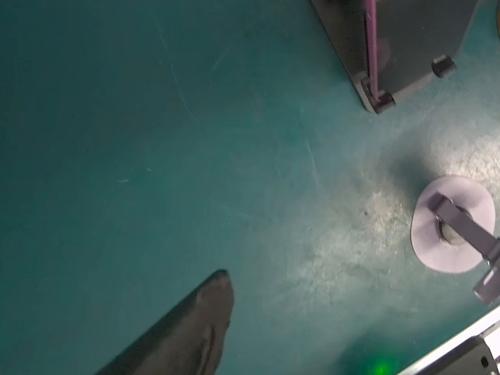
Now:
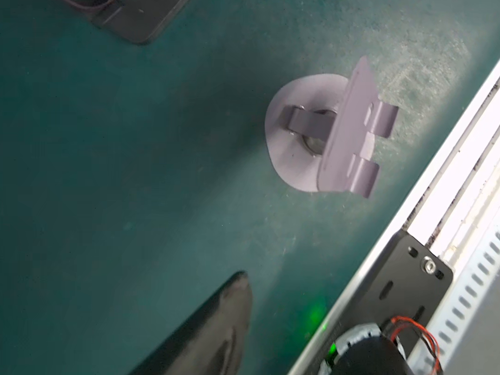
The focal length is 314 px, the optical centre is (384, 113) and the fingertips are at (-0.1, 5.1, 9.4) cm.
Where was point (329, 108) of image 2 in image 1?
[466, 208]
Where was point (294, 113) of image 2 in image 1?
[444, 202]
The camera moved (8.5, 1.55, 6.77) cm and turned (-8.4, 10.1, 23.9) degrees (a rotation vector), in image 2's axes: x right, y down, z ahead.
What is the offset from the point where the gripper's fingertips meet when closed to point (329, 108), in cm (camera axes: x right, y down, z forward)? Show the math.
Same point in image 1: (466, 208)
Lens distortion: small
With the camera's turn undone = (466, 208) rotated by (8.4, -10.1, -23.9) degrees = (429, 131)
Shift in x = 429 - 329 = 100 px
Pixels from centre = 429 - 384 = 45 px
Depth = (focal length · move right - pixels from centre · move ahead) / shift = (314 · 8.5 - 45 · 6.77) / 100 = (2669 - 304.65) / 100 = 2364.35 / 100 = 23.6 cm
Right of the camera = (x - centre x) · depth / focal length = (329 - 384) · 23.6 / 314 = -4.1 cm
Down from the camera = (y - centre y) · depth / focal length = (108 - 113) · 23.6 / 314 = -0.4 cm
From the fingertips = (right, down, depth) - fingertips = (-4.1, -0.4, 23.6) - (-0.1, 5.1, 9.4) = (-4.0, -5.5, 14.2) cm
Between the fingers? no
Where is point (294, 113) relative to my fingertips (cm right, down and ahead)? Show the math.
Same point in image 1: (444, 202)
Lens distortion: small
With the camera's turn undone = (444, 202) rotated by (8.4, -10.1, -23.9) degrees = (409, 135)
Shift in x = 409 - 294 = 115 px
Pixels from centre = 409 - 384 = 25 px
Depth = (focal length · move right - pixels from centre · move ahead) / shift = (314 · 8.5 - 25 · 6.77) / 115 = (2669 - 169.25) / 115 = 2499.75 / 115 = 21.7 cm
Right of the camera = (x - centre x) · depth / focal length = (294 - 384) · 21.7 / 314 = -6.2 cm
Down from the camera = (y - centre y) · depth / focal length = (113 - 113) · 21.7 / 314 = 0.0 cm
From the fingertips = (right, down, depth) - fingertips = (-6.2, 0.0, 21.7) - (-0.1, 5.1, 9.4) = (-6.1, -5.1, 12.3) cm
Between the fingers? no
